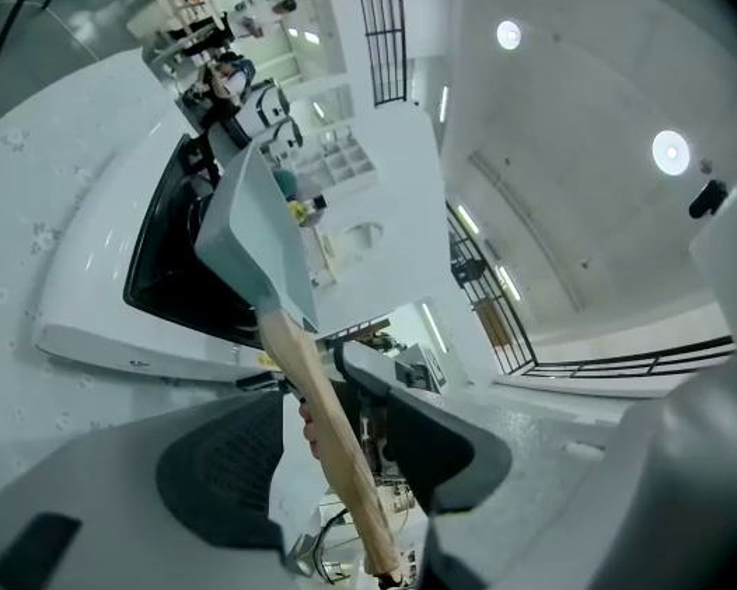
### I need to know: is the spot at <514, 209> nearer the camera than the spot at <366, 295> is? Reply YES or NO.
NO

### Less than 8.3 m between the lens and the spot at <475, 138>? Reply YES or NO.
YES

### Need the farther of the spot at <435, 328> and the spot at <315, 133> from the camera.
the spot at <435, 328>

### Distance of the spot at <447, 147> from the lens? A rough figure will do.
about 5.4 m

### Camera distance of the spot at <297, 156>? A rough figure will do.
about 3.2 m

### Please compute the straight-line distance between the spot at <315, 133> and the spot at <435, 328>. A rough figure will do.
about 4.7 m

